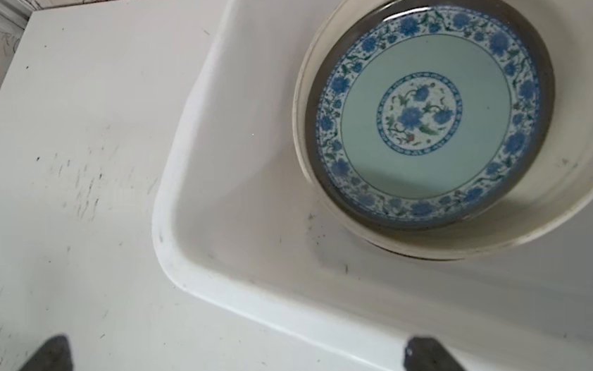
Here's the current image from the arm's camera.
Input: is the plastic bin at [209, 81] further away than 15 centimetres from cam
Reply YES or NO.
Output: YES
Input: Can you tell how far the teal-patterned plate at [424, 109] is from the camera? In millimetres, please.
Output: 313 millimetres
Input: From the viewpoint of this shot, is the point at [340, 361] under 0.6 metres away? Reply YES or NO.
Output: YES
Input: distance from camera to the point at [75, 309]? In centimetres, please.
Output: 47.9 centimetres
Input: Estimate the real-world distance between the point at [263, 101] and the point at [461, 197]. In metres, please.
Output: 0.138 metres
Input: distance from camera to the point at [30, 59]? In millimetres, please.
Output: 653 millimetres
